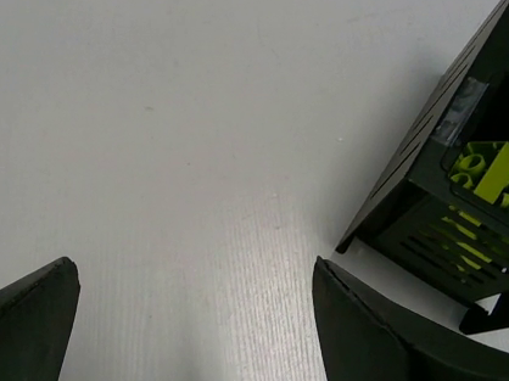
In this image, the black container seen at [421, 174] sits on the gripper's right.
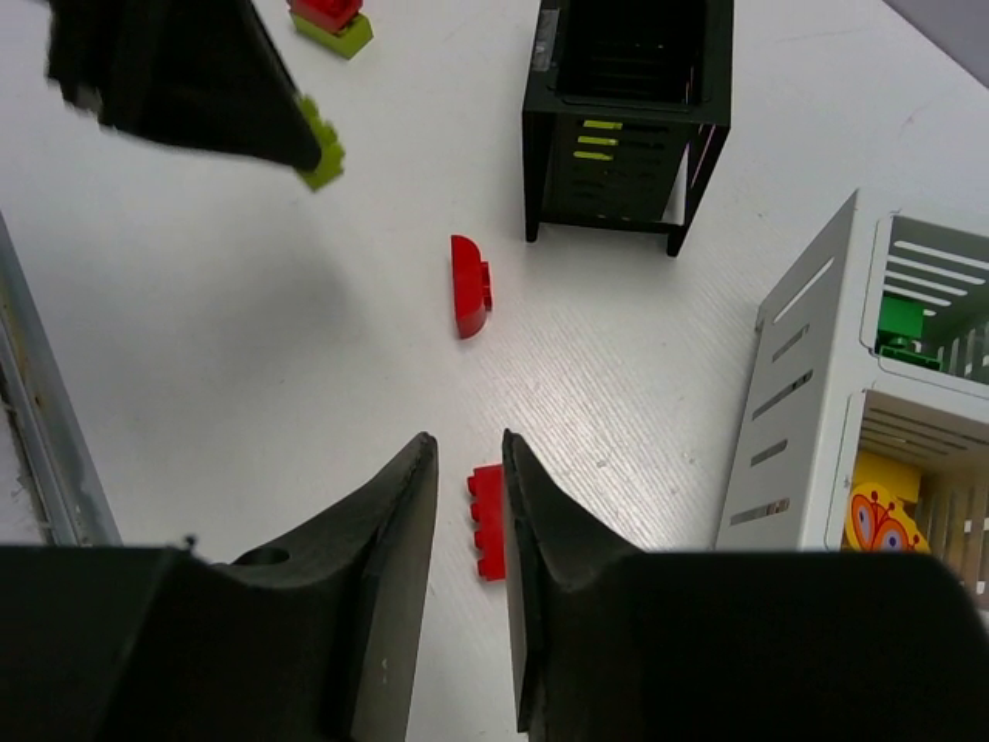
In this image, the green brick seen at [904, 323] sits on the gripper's right.
